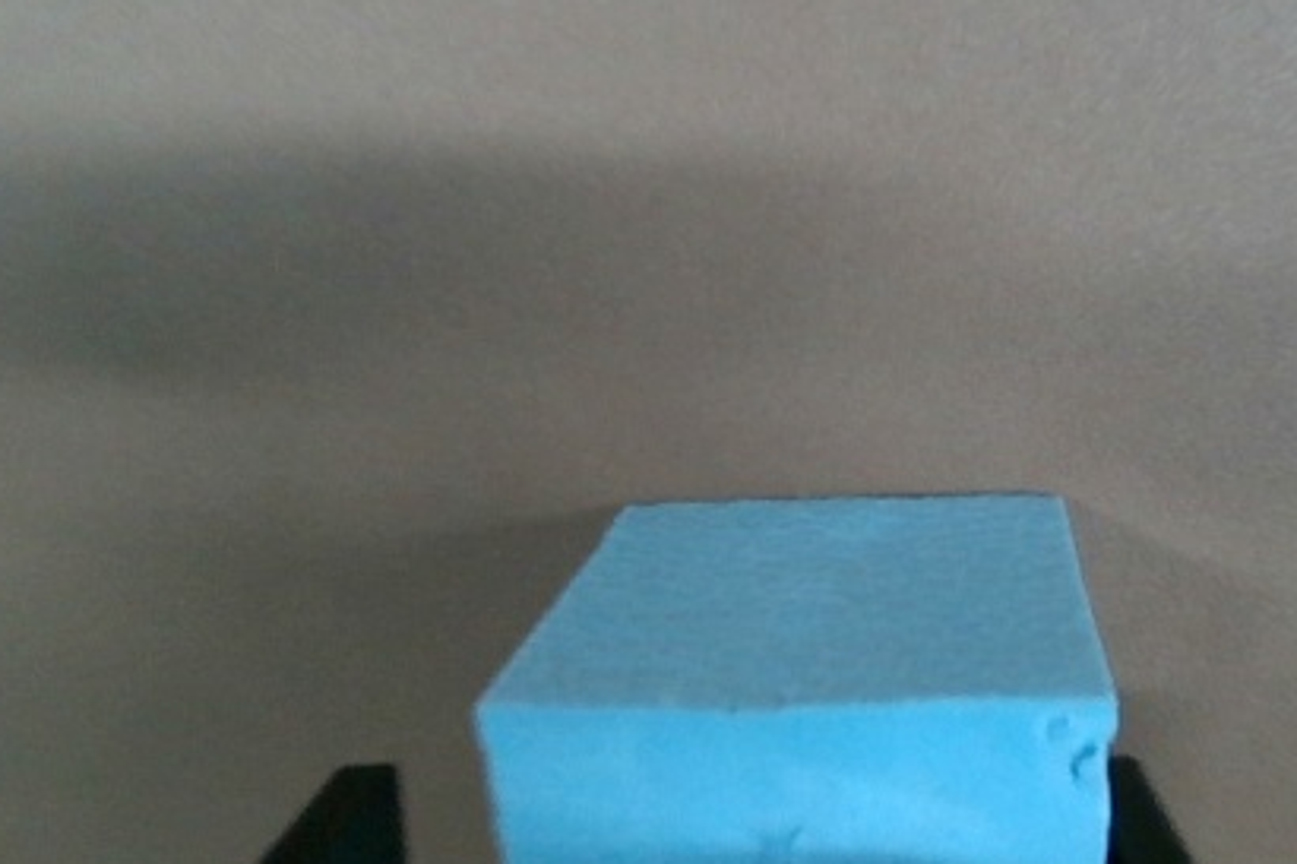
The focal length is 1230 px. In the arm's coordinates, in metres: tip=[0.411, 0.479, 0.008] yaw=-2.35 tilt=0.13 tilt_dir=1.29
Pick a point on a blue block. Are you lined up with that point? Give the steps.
Blue block: pixel (798, 742)
Going straight down, the gripper lands at: (743, 798)
Gap right in the image ≈ 0.014 m
Gap up in the image ≈ 0.032 m
Image right, in the arm's axes = (cos(yaw), sin(yaw)) = (cos(-2.35), sin(-2.35)) = (-0.703, -0.711)
Image up, in the arm's axes = (-sin(yaw), cos(yaw)) = (0.711, -0.703)
Move = gap right × image right + gap up × image up = 0.014 × (-0.703, -0.711) + 0.032 × (0.711, -0.703) = (0.013, -0.032) m
New position = tip + move = (0.411, 0.479) + (0.013, -0.032) = (0.424, 0.447) m
Length of the move = √(0.013² + (-0.032)²) = 0.035 m
Lined up (within 0.02 m)? 0.035 ≥ 0.02, so no
